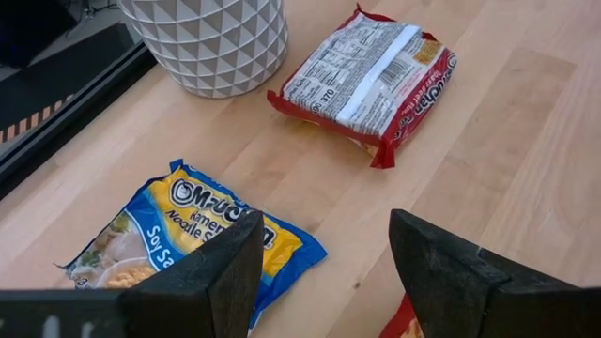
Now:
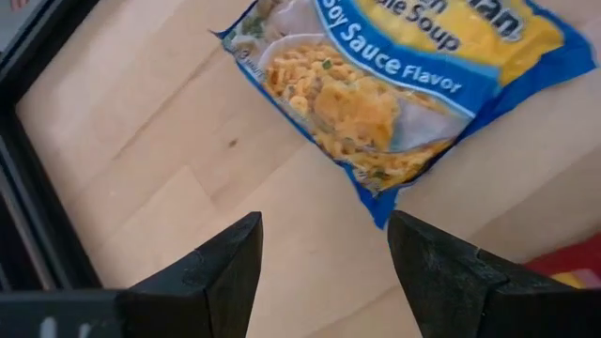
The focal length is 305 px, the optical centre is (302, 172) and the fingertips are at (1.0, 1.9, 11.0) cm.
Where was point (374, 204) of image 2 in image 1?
out of view
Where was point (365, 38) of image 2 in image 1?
[173, 259]
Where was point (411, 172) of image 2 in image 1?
out of view
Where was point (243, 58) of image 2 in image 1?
[82, 284]
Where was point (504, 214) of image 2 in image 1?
out of view
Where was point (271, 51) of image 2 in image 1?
[106, 275]
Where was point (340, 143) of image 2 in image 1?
out of view
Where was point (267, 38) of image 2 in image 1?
[103, 265]
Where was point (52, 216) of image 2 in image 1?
out of view
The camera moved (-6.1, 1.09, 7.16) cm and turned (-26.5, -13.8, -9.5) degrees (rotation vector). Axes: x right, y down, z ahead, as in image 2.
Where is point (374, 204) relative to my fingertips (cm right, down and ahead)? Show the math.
Same point in image 1: out of view, so can't triangulate
Depth by eye ≈ 13.9 cm
Right of the camera = (x − centre x) × depth / focal length = (374 − 302) × 13.9 / 305 = 3.3 cm
Down from the camera = (y − centre y) × depth / focal length = (204 − 172) × 13.9 / 305 = 1.5 cm
Offset = (right, down, depth) − fingertips = (3.3, 1.5, 13.9) − (1.0, 1.9, 11.0) = (2.3, -0.4, 2.9) cm
Is that point where the fingertips would close? no
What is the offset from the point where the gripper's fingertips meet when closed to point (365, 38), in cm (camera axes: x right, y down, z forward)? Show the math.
Same point in image 1: (173, 259)
Lens distortion: small
With the camera's turn undone = (173, 259) rotated by (26.5, 13.8, 9.5) degrees = (254, 99)
Parallax in x = 254 − 365 = -111 px
Pixels from centre = 254 − 302 = -48 px
Depth = (focal length × move right − pixels from centre × move ahead) / parallax = (305 × (-6.1) − (-48) × 7.16) / (-111) = (-1860.5 − (-343.68)) / (-111) = -1516.82 / (-111) = 13.7 cm
Right of the camera = (x − centre x) × depth / focal length = (365 − 302) × 13.7 / 305 = 2.8 cm
Down from the camera = (y − centre y) × depth / focal length = (38 − 172) × 13.7 / 305 = -6.0 cm
Offset = (right, down, depth) − fingertips = (2.8, -6.0, 13.7) − (1.0, 1.9, 11.0) = (1.8, -7.9, 2.7) cm
Is that point where the fingertips would close? no
